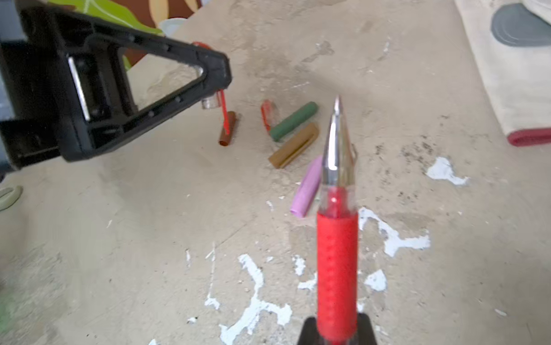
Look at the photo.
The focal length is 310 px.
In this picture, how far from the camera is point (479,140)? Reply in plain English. Roughly 0.226m.
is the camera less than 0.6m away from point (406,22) Yep.
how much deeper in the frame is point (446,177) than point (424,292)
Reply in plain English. 0.030m more distance.
